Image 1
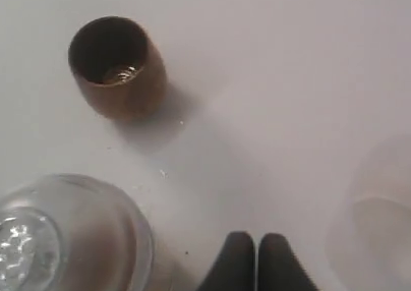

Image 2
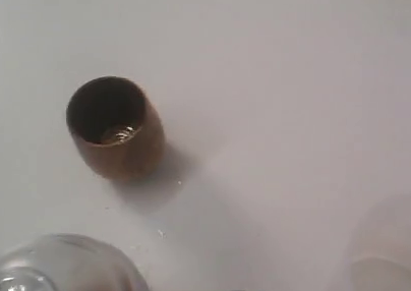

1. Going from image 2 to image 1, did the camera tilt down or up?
down
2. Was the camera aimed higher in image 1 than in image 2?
no
